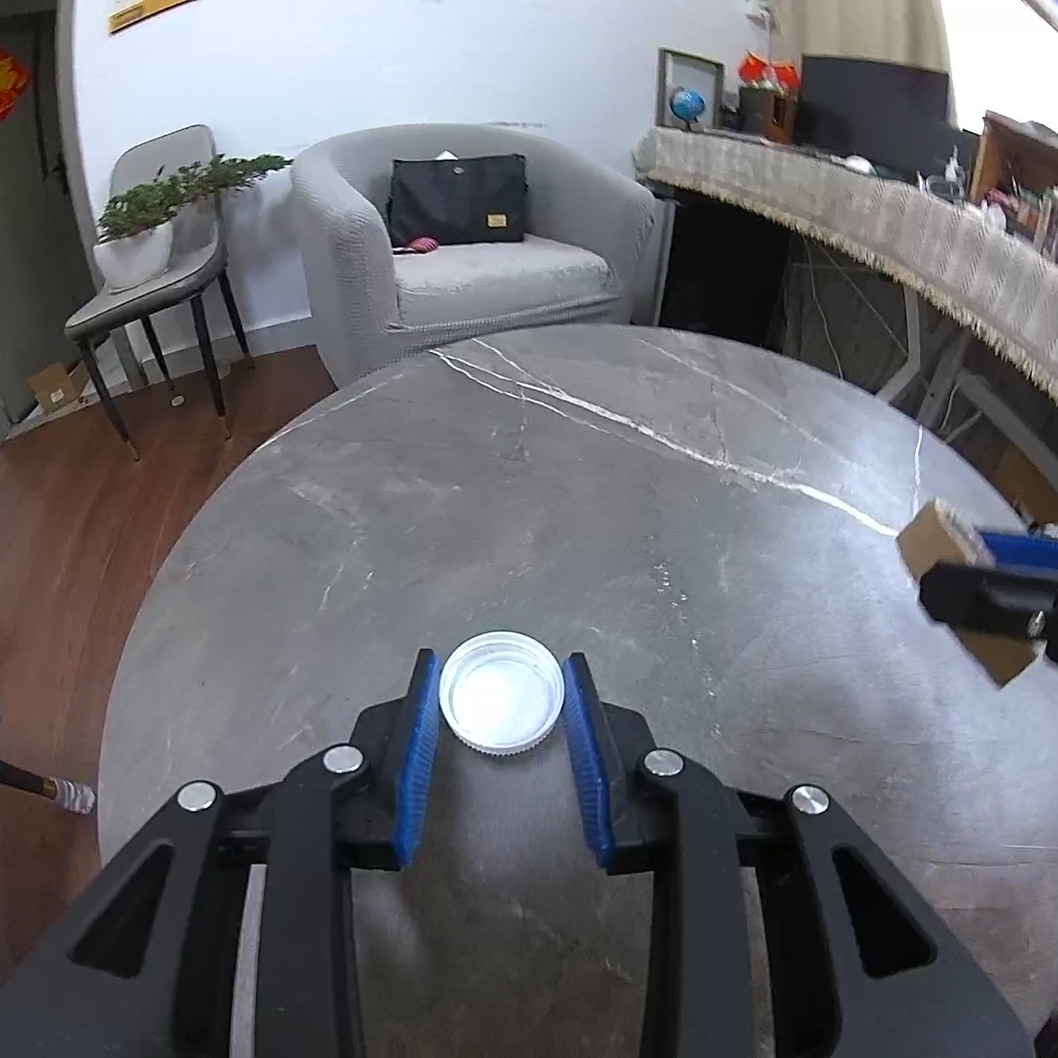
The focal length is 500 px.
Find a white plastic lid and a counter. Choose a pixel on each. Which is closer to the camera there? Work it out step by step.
White plastic lid: at (502, 701), depth ≈ 12.2 cm
Counter: at (667, 505), depth ≈ 19.5 cm
Compare the depths: 12.2 < 19.5
Answer: white plastic lid
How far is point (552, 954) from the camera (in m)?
0.090
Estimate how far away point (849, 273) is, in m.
1.045
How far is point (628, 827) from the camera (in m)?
0.069
